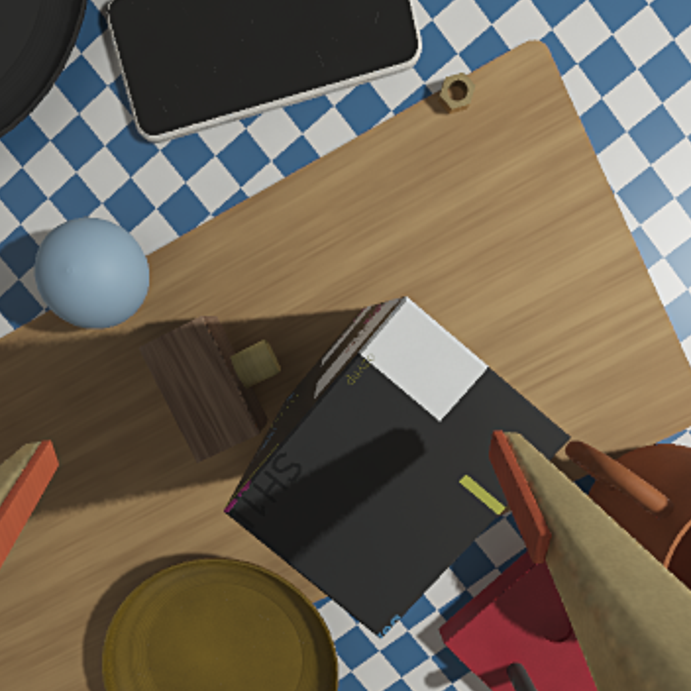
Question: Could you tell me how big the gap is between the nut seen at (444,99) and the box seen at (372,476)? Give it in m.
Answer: 0.110 metres

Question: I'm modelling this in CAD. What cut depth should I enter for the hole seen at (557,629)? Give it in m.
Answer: 0.003 metres

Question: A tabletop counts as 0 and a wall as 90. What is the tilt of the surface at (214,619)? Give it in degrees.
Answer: 0 deg

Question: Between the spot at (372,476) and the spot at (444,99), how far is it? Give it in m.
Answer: 0.247 metres

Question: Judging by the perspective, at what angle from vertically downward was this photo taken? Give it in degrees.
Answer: 3 deg

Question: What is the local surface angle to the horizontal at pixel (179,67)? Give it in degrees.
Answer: 0 deg

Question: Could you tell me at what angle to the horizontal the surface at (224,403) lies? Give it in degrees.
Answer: 0 deg

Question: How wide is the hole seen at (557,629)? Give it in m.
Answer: 0.017 metres

